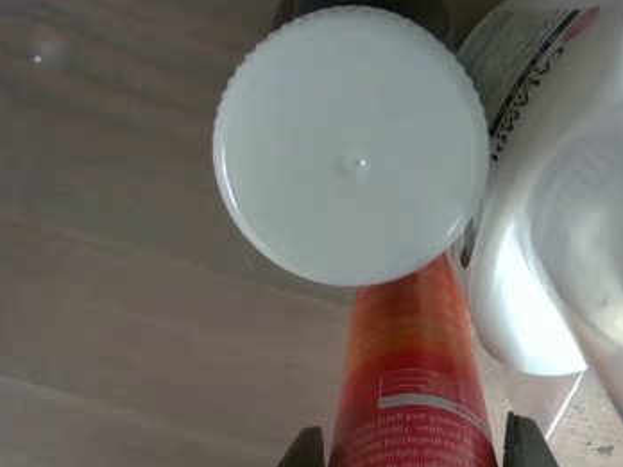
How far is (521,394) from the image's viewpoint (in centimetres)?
20.5

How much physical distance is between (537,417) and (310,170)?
186mm

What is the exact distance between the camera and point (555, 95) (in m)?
0.074

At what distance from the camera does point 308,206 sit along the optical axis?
0.062 metres

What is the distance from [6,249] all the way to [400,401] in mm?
165

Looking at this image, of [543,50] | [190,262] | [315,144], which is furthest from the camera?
[190,262]

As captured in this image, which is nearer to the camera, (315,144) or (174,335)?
(315,144)

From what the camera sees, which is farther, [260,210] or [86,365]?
[86,365]

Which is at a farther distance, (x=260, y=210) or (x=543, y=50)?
(x=543, y=50)

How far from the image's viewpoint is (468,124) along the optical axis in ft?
0.193

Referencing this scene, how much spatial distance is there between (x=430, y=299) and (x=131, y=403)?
0.154 metres

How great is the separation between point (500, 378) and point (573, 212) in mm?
156

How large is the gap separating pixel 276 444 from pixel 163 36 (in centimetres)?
14.9

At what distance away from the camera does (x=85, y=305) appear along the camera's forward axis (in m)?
0.209

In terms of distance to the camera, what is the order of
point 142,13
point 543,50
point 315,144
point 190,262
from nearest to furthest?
1. point 315,144
2. point 543,50
3. point 142,13
4. point 190,262

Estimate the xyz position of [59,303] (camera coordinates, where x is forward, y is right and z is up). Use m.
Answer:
(0.209, -0.085, -0.024)

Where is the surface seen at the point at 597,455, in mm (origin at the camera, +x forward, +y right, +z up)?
(211, 111, -86)

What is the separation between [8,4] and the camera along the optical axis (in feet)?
0.574

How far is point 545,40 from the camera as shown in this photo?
0.084 metres

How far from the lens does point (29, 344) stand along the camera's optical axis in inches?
8.54

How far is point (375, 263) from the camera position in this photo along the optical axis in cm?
6.3

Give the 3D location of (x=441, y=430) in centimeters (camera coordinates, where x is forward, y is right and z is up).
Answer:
(7.9, 1.8, -2.8)

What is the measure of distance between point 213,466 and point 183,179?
0.115 metres
